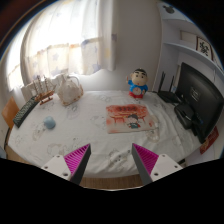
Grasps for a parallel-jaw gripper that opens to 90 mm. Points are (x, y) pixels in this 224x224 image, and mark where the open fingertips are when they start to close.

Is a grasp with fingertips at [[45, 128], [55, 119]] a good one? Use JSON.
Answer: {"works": true}

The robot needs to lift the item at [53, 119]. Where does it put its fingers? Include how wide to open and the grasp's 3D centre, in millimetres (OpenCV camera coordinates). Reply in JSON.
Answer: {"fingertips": [[44, 127], [55, 118]], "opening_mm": 83, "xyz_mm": [-349, 64, 396]}

